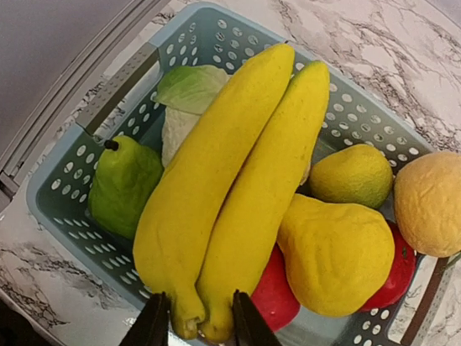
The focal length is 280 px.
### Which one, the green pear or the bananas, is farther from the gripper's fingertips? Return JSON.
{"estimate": "green pear"}

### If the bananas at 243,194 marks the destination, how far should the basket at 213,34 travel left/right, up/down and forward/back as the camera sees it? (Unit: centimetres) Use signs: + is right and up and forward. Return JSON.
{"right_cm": 0.3, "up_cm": -12.3, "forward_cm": -13.1}

